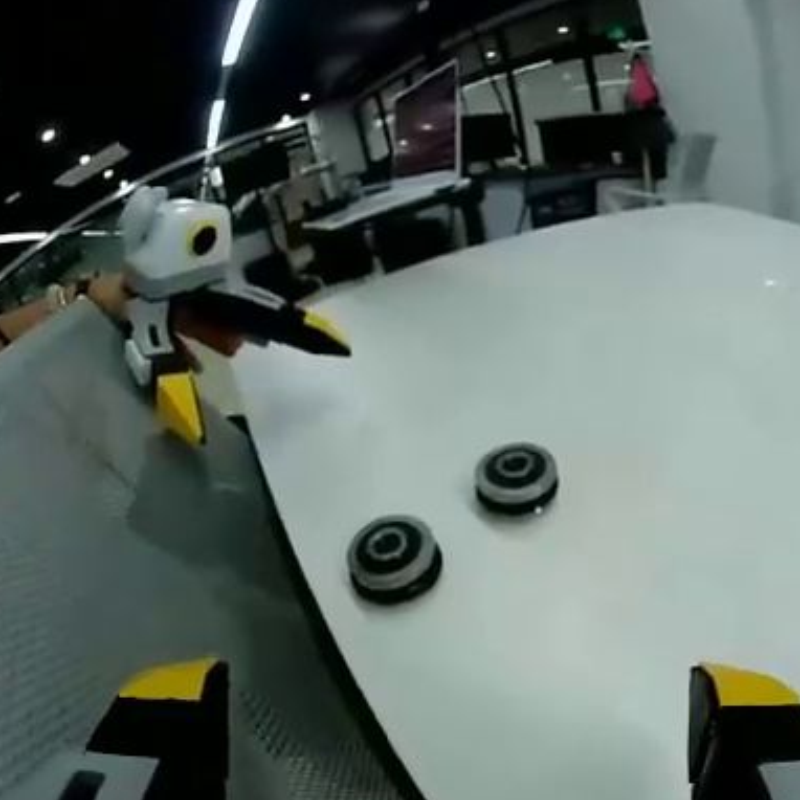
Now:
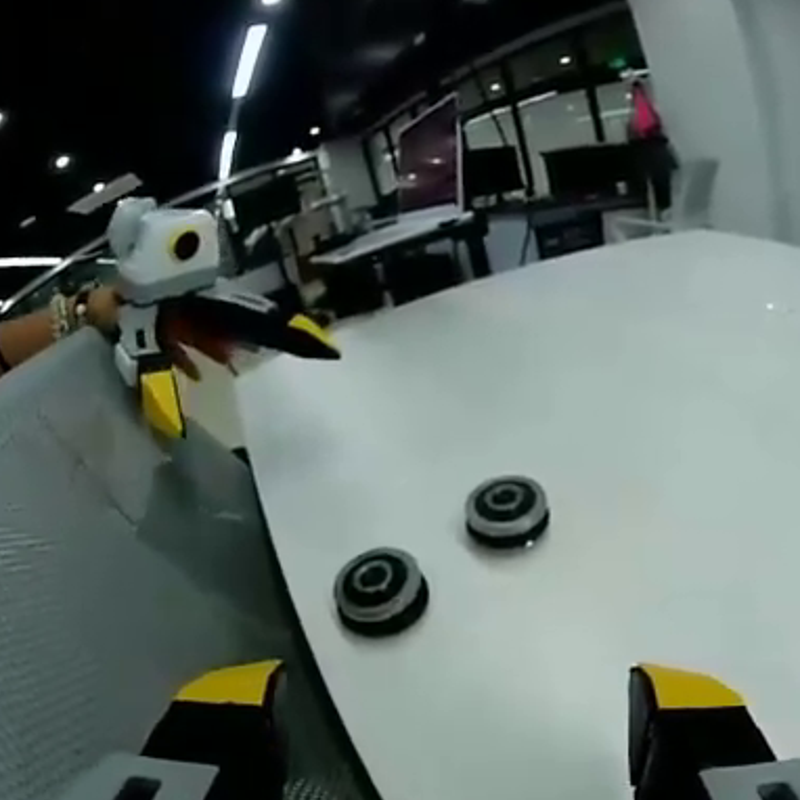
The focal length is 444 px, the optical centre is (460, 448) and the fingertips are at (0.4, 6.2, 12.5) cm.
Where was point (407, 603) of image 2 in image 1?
[422, 570]
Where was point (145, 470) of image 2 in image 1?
[138, 439]
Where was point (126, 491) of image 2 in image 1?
[130, 464]
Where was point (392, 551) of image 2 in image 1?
[405, 519]
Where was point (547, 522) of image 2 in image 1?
[556, 490]
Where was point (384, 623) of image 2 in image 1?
[398, 590]
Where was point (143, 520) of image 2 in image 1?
[138, 488]
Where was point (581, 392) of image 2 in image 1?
[584, 362]
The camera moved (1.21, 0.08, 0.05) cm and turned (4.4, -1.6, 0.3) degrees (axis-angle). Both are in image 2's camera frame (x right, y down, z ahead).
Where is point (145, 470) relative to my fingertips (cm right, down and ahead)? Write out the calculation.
Match in image 1: (138, 439)
Lens distortion: too large to triangulate
Depth: about 23.4 cm
Right of the camera: about -20.3 cm
Down from the camera: about 1.4 cm
From the fingertips = (right, down, depth) - fingertips = (-20.3, 1.4, 23.4) - (0.4, 6.2, 12.5) = (-20.7, -4.8, 10.9) cm
Between the fingers? no
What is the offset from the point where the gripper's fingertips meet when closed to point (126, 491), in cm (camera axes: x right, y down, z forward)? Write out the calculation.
Match in image 1: (130, 464)
Lens distortion: too large to triangulate
Depth: about 20.7 cm
Right of the camera: about -19.7 cm
Down from the camera: about 2.5 cm
From the fingertips = (right, down, depth) - fingertips = (-19.7, 2.5, 20.7) - (0.4, 6.2, 12.5) = (-20.1, -3.7, 8.2) cm
Between the fingers? no
